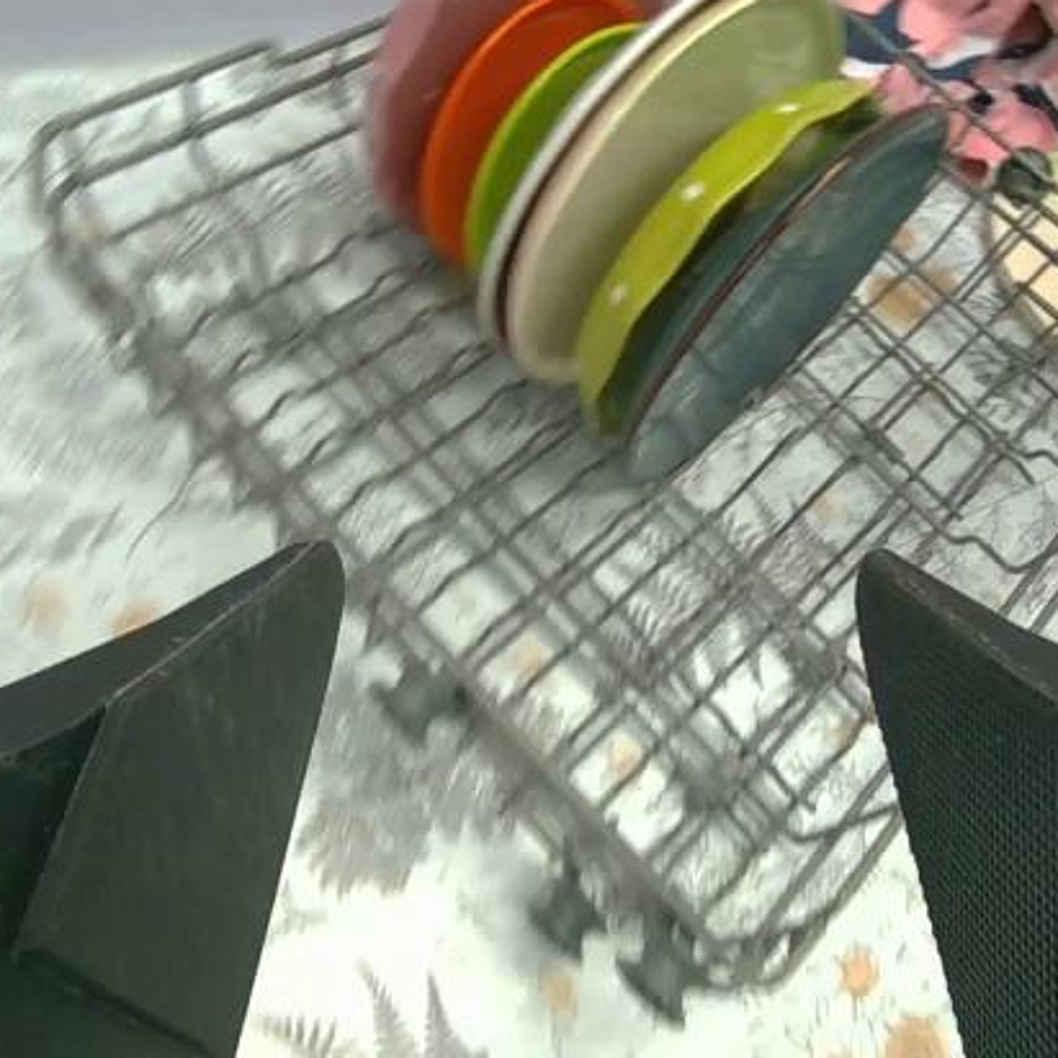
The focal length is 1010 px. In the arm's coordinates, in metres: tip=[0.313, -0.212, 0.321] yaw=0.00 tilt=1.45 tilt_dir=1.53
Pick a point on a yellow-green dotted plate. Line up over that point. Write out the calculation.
Yellow-green dotted plate: pixel (812, 119)
Spot straight below the gripper: (360, 884)
Offset right in the picture ~ 0.111 m
Offset up in the picture ~ 0.245 m
Picture right, in the arm's axes = (cos(yaw), sin(yaw)) = (cos(0.00), sin(0.00)) = (1.000, 0.000)
Picture up, in the arm's axes = (-sin(yaw), cos(yaw)) = (0.000, 1.000)
Move = offset right * picture right + offset up * picture up = 0.111 * (1.000, 0.000) + 0.245 * (0.000, 1.000) = (0.111, 0.245) m
Target = tip + move = (0.313, -0.212) + (0.111, 0.245) = (0.424, 0.033) m
Length of the move = sqrt(0.111**2 + 0.245**2) = 0.269 m
Lined up already (within 0.02 m)? 0.269 >= 0.02, so no
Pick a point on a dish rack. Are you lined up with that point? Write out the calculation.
Dish rack: pixel (639, 647)
Spot straight below the gripper: (360, 884)
Offset right in the picture ~ 0.112 m
Offset up in the picture ~ 0.108 m
Picture right, in the arm's axes = (cos(yaw), sin(yaw)) = (cos(0.00), sin(0.00)) = (1.000, 0.000)
Picture up, in the arm's axes = (-sin(yaw), cos(yaw)) = (0.000, 1.000)
Move = offset right * picture right + offset up * picture up = 0.112 * (1.000, 0.000) + 0.108 * (0.000, 1.000) = (0.112, 0.108) m
Target = tip + move = (0.313, -0.212) + (0.112, 0.108) = (0.425, -0.104) m
Length of the move = sqrt(0.112**2 + 0.108**2) = 0.156 m
Lined up (within 0.02 m)? 0.156 >= 0.02, so no
